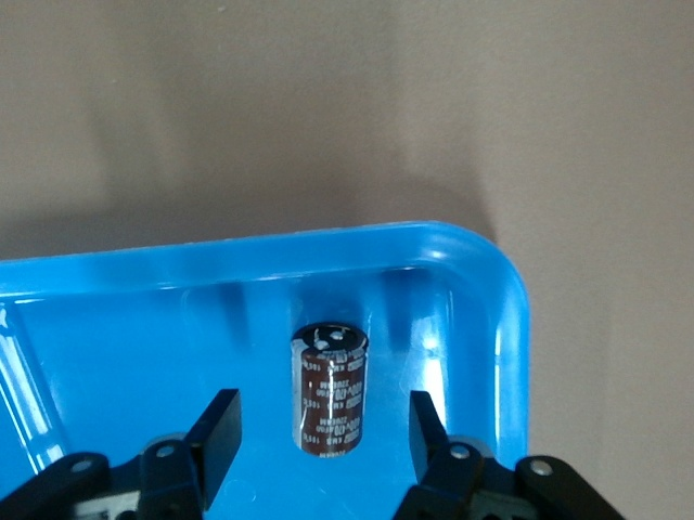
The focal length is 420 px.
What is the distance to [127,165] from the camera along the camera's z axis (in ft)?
0.552

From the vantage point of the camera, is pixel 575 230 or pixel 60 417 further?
pixel 60 417

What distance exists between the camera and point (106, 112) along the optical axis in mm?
162

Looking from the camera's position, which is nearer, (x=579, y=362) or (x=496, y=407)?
(x=496, y=407)

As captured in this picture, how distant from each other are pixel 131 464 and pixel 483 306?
117 millimetres

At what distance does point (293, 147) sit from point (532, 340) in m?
0.127

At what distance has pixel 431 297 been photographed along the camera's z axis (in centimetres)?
17.1

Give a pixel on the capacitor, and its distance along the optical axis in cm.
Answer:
(331, 388), 15.6 cm

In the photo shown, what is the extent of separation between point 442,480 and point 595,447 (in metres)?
0.135

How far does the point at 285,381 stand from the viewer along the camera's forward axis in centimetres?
19.0

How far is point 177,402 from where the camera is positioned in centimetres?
19.8

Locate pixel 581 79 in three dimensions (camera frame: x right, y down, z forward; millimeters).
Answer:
(81, -65, 146)

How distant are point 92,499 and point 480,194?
0.500ft

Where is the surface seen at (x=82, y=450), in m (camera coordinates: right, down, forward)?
(-0.136, 0.094, 0.212)

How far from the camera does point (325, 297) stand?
6.89 inches

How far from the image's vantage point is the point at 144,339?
0.188m

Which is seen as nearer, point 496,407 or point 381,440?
point 496,407

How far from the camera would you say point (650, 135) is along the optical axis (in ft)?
0.492
